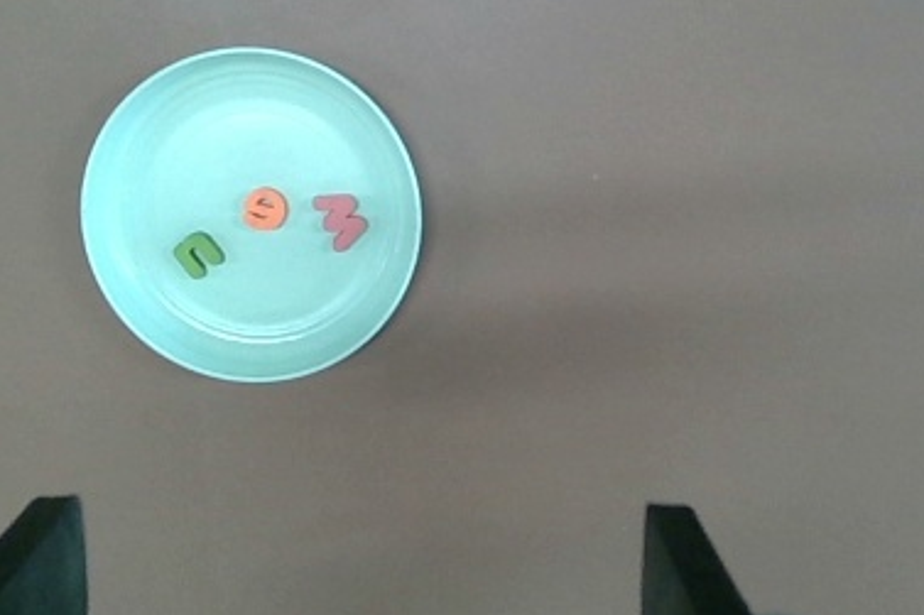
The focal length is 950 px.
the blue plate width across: 19.7 cm
